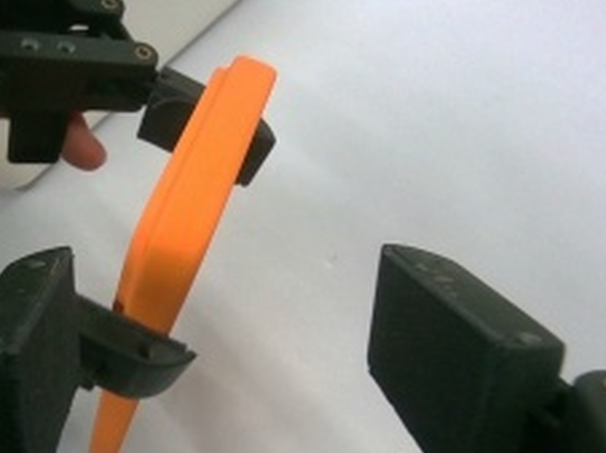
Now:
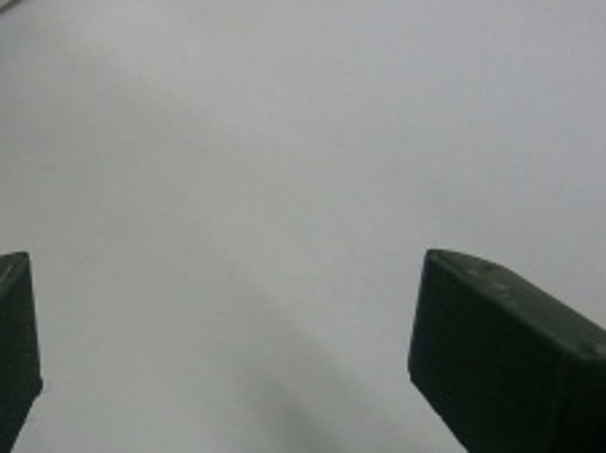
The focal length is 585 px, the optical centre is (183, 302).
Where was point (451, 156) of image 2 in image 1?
hidden
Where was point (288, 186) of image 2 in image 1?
[305, 452]
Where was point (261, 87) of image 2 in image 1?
[280, 328]
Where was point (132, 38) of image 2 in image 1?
hidden
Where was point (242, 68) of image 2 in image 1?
[263, 300]
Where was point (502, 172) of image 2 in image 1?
out of view
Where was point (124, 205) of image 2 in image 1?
[170, 451]
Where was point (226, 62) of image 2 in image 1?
[248, 290]
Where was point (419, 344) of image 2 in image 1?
on the gripper
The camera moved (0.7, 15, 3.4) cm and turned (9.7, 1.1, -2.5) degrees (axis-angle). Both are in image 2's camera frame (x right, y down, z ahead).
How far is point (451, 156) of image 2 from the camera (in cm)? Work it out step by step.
Same point in image 1: hidden, so can't triangulate
Estimated depth ≈ 19.5 cm
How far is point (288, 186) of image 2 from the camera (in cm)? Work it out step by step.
Same point in image 1: (305, 452)
Lens distortion: small
Without the rotation = (305, 452) rotated by (-9.7, -1.1, 2.5) degrees = (291, 568)
Shift in y = 568 - 186 = 382 px
Pixels from centre = 568 - 302 = 266 px
Depth = (focal length × move down - pixels from centre × move ahead) / shift = (585 × 15 - 266 × 3.4) / 382 = (8775 - 904.4) / 382 = 7870.6 / 382 = 20.6 cm
